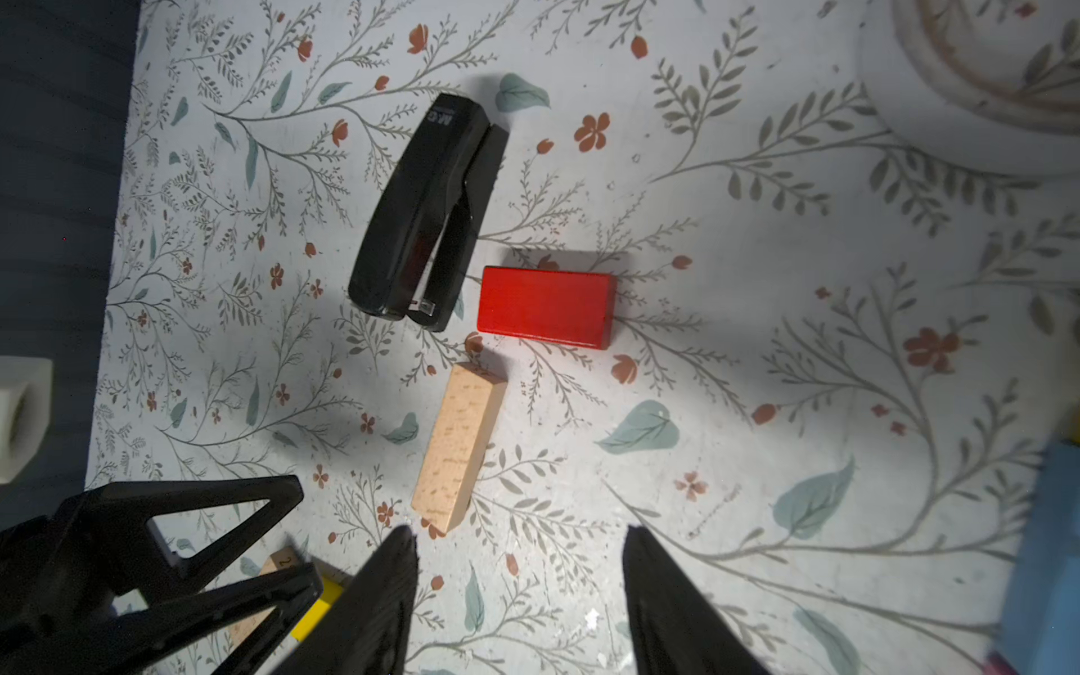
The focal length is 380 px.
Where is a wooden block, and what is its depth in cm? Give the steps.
Position in the image: (470, 399)
Edge pixels: (432, 523), (482, 368)
Size in the image = sqrt((482 - 432)^2 + (523 - 368)^2) = 163 px
Physical size ≈ 7.7 cm
Depth = focal length * physical size / size in the image = 380 * 7.7 / 163 = 18.0 cm
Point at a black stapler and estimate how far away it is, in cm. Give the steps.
Position in the image: (433, 202)
Edge pixels: (382, 194), (480, 227)
Size in the image = sqrt((480 - 382)^2 + (227 - 194)^2) = 103 px
Physical size ≈ 4.8 cm
Depth = focal length * physical size / size in the image = 380 * 4.8 / 103 = 17.7 cm
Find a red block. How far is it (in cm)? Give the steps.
Position in the image: (541, 305)
Edge pixels: (480, 296), (613, 312)
Size in the image = sqrt((613 - 480)^2 + (312 - 296)^2) = 134 px
Physical size ≈ 6.1 cm
Depth = focal length * physical size / size in the image = 380 * 6.1 / 134 = 17.3 cm
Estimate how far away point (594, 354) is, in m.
0.169
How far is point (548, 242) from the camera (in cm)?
18.0
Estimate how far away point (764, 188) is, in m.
0.143
